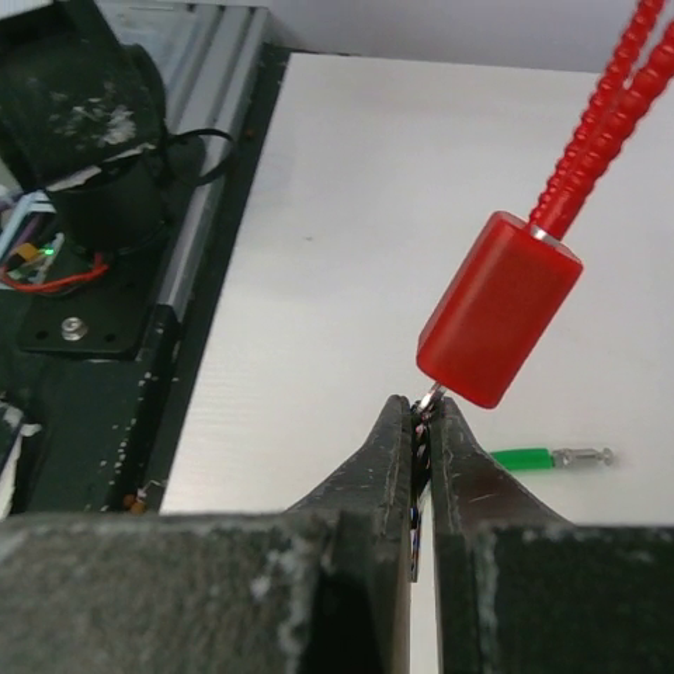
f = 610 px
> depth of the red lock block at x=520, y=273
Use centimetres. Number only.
10.5
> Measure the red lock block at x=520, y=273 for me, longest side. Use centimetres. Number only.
3.2
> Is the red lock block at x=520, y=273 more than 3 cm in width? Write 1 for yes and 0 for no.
0
